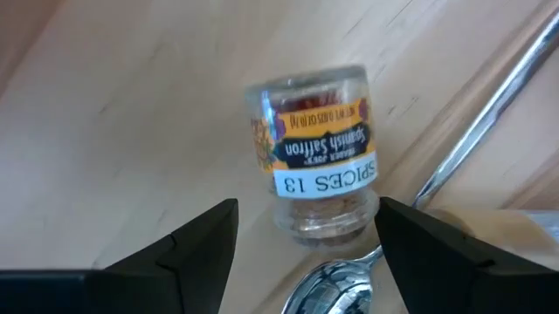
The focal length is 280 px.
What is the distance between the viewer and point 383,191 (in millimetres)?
128

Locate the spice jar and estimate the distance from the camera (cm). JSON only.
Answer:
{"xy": [315, 161], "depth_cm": 8.6}

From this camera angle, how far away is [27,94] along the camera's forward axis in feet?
0.357

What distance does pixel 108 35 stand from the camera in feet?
0.347

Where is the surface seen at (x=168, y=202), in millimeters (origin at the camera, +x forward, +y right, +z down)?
(123, -50, 19)

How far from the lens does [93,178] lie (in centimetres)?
11.8

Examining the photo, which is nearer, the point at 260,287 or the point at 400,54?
the point at 400,54

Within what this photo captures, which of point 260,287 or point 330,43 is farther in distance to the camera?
point 260,287

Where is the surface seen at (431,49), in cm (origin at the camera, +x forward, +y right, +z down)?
(11.5, 6.1, -4.5)

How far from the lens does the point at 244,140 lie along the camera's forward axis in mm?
119

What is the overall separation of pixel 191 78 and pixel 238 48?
2.2 centimetres

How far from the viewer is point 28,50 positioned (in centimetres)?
10.5

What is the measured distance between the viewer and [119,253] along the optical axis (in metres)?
0.127

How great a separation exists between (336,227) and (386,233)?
1.7cm

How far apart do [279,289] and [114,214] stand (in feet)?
0.272

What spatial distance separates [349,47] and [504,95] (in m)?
0.072

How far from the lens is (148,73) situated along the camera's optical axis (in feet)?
0.360
